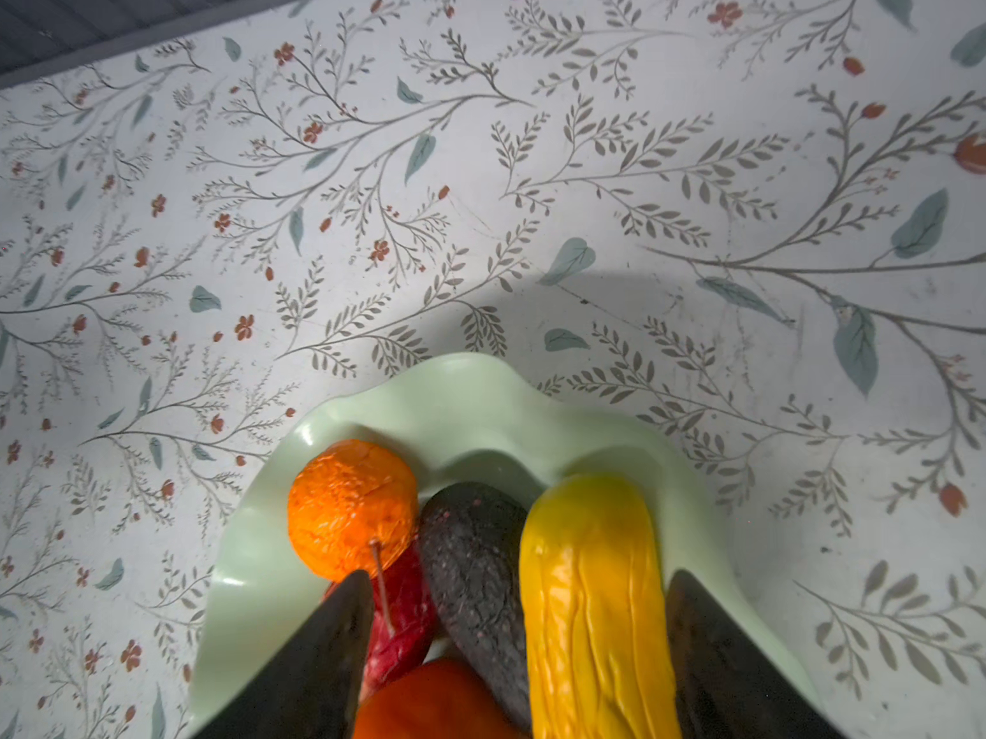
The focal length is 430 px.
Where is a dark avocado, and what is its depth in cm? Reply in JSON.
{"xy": [472, 520], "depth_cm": 16.8}
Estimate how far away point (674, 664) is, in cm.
9.0
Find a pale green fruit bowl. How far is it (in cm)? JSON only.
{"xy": [459, 414], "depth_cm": 17.8}
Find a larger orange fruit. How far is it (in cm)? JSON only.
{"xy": [353, 499], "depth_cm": 15.7}
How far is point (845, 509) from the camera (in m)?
0.170
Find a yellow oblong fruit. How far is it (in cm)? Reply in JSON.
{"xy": [591, 576], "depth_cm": 13.0}
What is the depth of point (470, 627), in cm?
15.8
